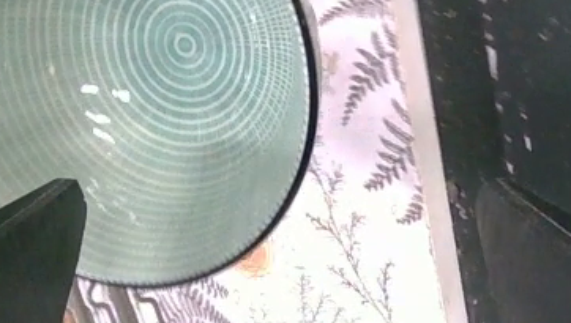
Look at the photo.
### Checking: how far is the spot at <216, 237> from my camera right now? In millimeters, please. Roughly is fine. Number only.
168

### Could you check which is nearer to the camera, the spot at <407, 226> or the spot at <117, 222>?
spot at <117, 222>

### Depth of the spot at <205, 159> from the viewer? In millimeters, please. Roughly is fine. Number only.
182

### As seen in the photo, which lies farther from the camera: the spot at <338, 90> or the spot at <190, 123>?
spot at <338, 90>

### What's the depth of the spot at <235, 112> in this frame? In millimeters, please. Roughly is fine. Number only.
176

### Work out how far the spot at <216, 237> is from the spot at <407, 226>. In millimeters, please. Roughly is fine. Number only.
132

